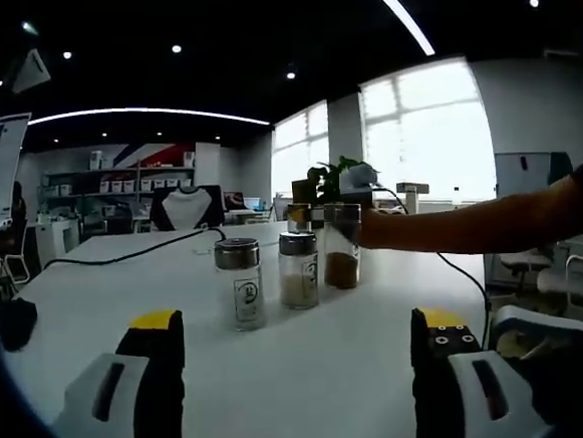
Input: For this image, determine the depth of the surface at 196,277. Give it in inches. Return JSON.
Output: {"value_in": 12.9}
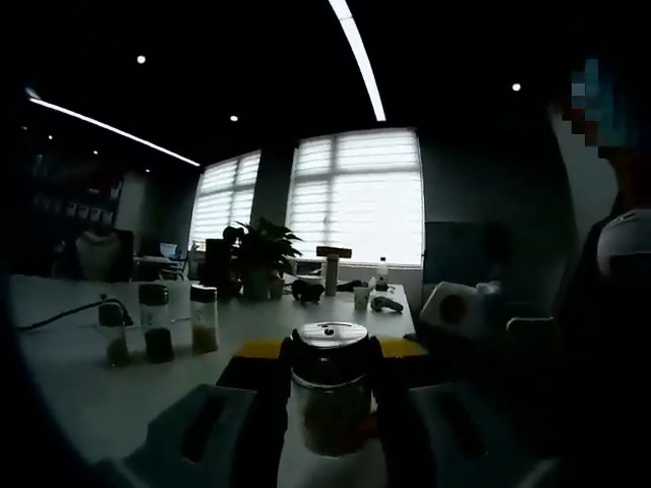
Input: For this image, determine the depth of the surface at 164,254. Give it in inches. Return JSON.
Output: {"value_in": 99.7}
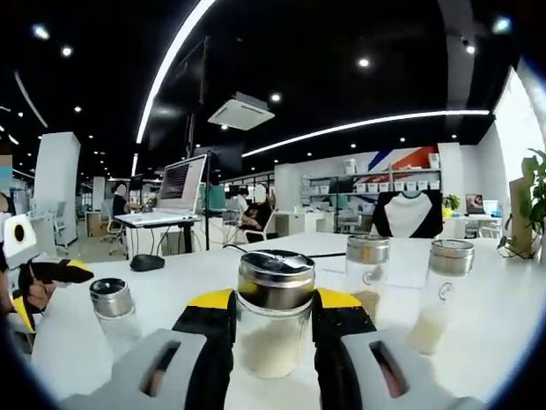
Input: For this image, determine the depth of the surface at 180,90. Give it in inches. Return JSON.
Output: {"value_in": 23.2}
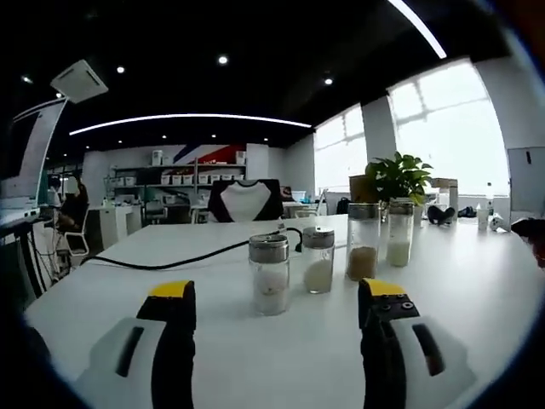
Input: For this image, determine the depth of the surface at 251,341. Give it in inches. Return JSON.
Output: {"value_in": 5.1}
